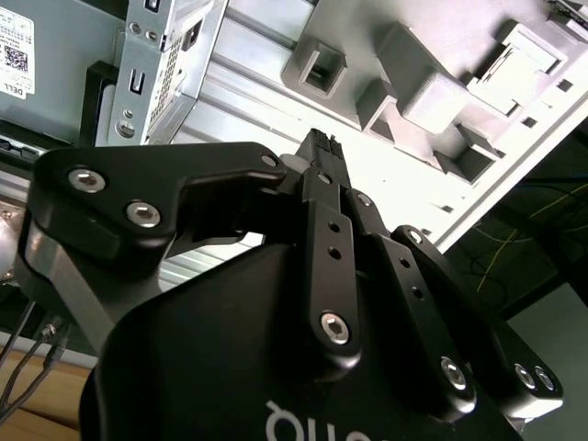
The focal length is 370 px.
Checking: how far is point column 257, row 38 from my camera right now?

12 in

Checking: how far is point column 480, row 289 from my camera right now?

67 in

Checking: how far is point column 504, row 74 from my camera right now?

12 in

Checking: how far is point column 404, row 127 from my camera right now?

14 in

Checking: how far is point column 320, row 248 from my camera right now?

4 in

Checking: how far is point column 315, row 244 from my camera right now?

4 in

